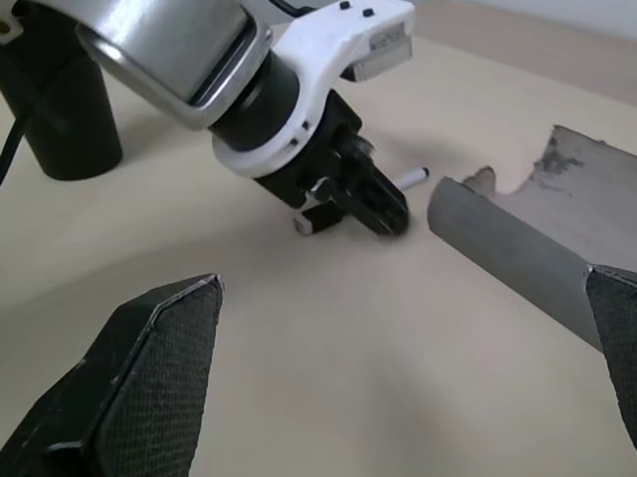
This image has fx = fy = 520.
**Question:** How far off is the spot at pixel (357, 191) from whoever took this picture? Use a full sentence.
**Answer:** From the viewpoint of this photo, the spot at pixel (357, 191) is 27.3 cm away.

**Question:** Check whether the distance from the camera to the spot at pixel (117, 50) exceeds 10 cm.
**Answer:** yes

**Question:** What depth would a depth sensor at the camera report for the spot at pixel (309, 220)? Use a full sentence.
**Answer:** The estimated depth of the spot at pixel (309, 220) from the camera is 30.5 cm.

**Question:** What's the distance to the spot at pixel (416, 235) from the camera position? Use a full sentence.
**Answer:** The z-distance from the camera to the spot at pixel (416, 235) is 30.4 cm.

